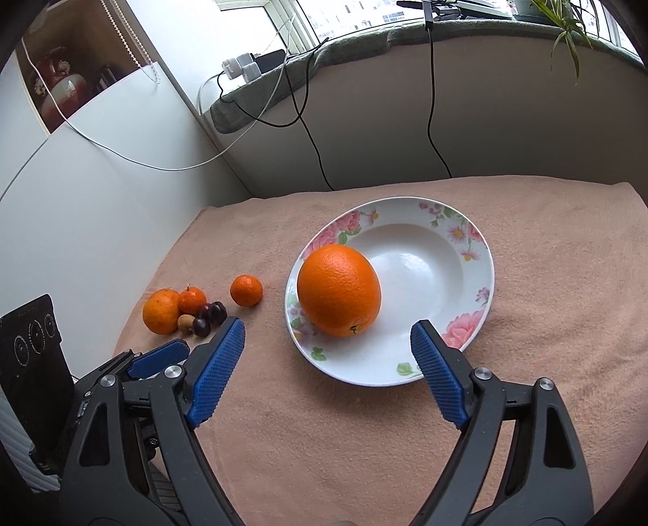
Query: Does the camera see the spot at column 327, row 91 at a greater distance than the spot at column 216, row 136? True or false?
Result: false
Query: camera to the spot at column 202, row 74 distance pls
In metres, please.
Result: 0.444 meters
Query: Quick one: the spot at column 485, row 105 nearer the lens than the spot at column 374, row 441? True or false?
Result: false
Query: How far does the spot at column 526, row 354 lie from the point of view of this shot? In metres, please.
Result: 0.129 meters
Query: If I drew a straight line from the spot at column 526, row 354 to the spot at column 216, row 136, how long would it be? In metres, please.
Result: 0.674 meters
Query: does the spot at column 120, row 319 sit further than 0.83 meters away from the lens
True or false?
Result: false
Query: Any idea how far the spot at column 485, row 105 is from the spot at column 374, row 441? In metres, please.
Result: 0.443 meters
